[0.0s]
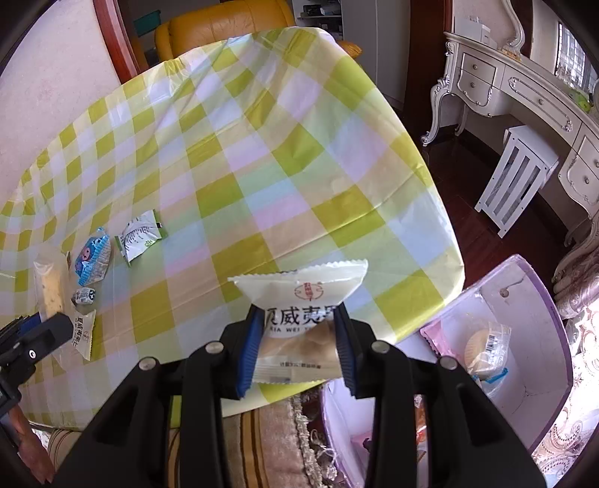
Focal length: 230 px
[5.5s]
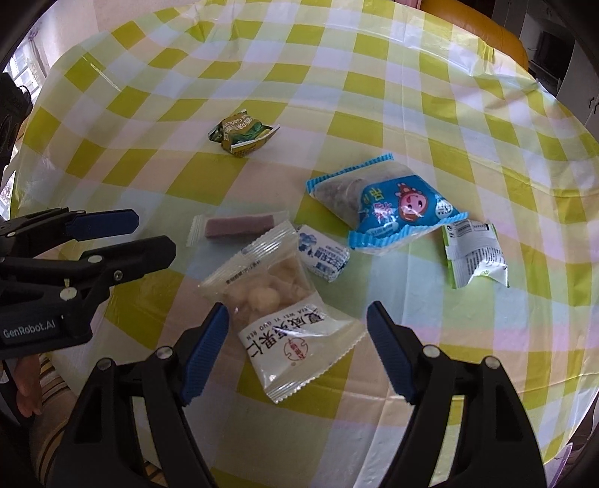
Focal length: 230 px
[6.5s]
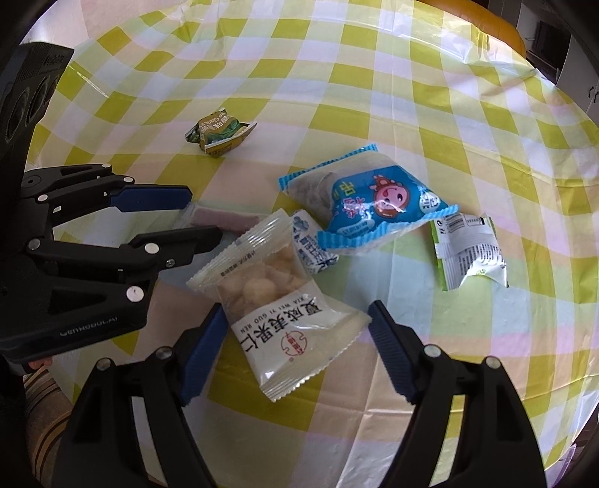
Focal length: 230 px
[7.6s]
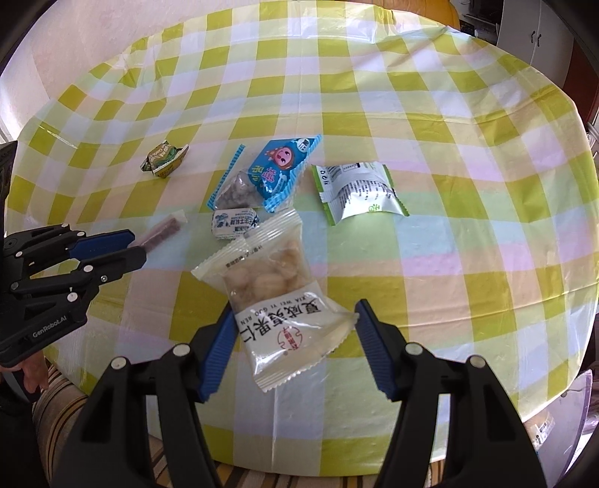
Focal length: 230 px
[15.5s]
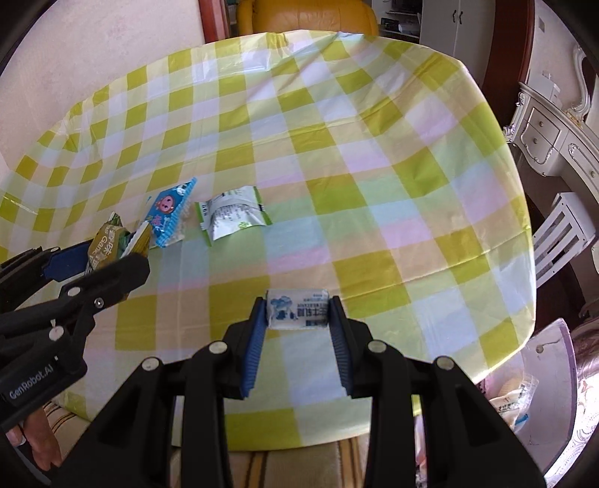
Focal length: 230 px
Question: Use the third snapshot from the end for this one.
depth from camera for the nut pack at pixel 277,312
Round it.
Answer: 10 cm

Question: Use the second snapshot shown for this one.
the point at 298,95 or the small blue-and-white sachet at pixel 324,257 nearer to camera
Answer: the small blue-and-white sachet at pixel 324,257

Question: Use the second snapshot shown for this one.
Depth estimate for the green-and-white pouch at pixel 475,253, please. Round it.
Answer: 12 cm

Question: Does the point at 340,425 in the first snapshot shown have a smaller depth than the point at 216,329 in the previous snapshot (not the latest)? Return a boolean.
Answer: false

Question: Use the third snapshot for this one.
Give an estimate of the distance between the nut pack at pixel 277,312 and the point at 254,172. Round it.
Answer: 11 cm

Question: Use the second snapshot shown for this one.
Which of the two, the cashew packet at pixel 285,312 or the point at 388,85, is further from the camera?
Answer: the point at 388,85

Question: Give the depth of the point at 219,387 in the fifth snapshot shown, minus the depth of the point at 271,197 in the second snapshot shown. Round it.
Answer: -10 cm

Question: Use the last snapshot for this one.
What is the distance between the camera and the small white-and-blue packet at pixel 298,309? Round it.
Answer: 11 cm

